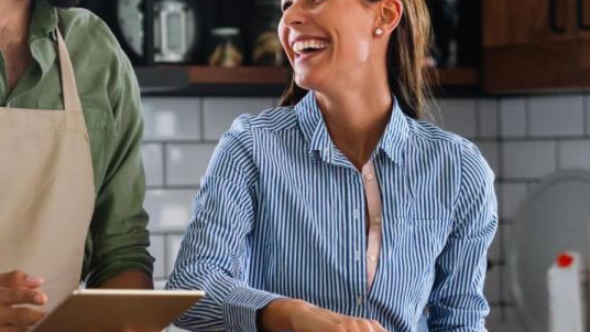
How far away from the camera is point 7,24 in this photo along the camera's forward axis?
92.9 inches

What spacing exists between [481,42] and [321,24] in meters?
2.13

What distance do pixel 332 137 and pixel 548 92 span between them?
2.24 m

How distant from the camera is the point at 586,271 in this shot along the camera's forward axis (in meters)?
4.43

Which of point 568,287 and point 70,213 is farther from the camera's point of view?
point 568,287

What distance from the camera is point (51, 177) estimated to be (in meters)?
2.31

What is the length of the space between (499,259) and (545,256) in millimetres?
220

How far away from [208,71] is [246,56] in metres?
0.27

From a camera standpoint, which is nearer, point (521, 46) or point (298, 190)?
point (298, 190)

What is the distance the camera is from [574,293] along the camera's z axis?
435 centimetres

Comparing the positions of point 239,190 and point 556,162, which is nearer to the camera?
point 239,190

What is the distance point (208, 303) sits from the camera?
93.3 inches

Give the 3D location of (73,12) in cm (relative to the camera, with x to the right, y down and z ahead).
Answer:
(-39, -27, 249)

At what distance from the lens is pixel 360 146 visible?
8.73ft

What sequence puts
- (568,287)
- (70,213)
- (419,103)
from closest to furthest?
1. (70,213)
2. (419,103)
3. (568,287)

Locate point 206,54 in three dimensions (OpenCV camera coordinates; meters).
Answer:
(-0.26, -0.33, 4.21)

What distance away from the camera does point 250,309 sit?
7.56 feet

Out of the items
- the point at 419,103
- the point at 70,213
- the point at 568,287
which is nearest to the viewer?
the point at 70,213

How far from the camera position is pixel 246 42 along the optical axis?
4.37 m

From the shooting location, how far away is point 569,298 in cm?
435

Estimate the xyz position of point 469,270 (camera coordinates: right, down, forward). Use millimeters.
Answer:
(320, 192, 2620)

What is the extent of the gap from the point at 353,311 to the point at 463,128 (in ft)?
8.12

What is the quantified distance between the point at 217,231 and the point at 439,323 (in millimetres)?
470
